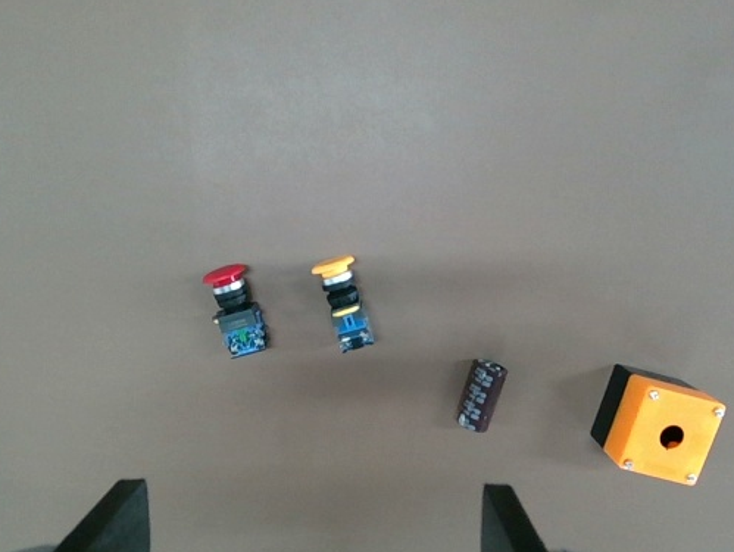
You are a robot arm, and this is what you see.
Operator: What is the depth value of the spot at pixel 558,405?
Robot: 53.9 cm
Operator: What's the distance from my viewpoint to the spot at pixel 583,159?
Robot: 50.2 cm
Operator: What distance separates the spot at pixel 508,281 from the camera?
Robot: 51.8 cm
